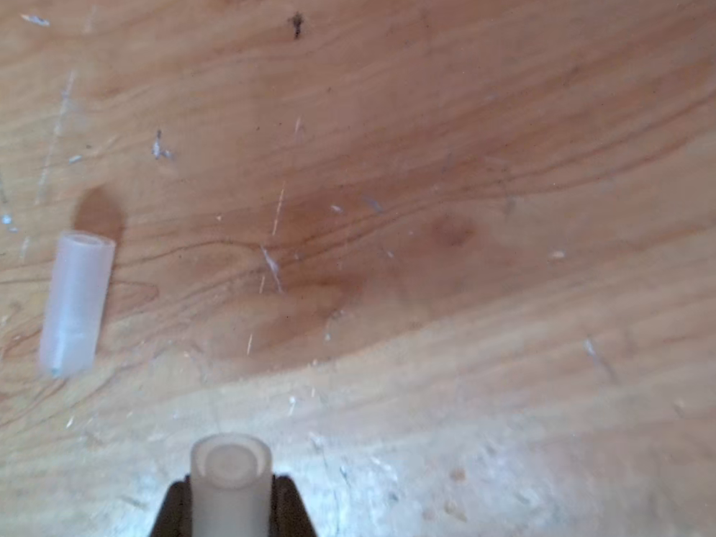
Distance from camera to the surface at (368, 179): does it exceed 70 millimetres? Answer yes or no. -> Yes.
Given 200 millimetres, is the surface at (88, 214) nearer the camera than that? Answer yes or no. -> Yes.
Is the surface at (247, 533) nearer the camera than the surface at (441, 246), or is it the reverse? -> surface at (247, 533)
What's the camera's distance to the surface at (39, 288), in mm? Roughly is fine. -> 127
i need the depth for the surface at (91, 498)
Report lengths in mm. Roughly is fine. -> 139
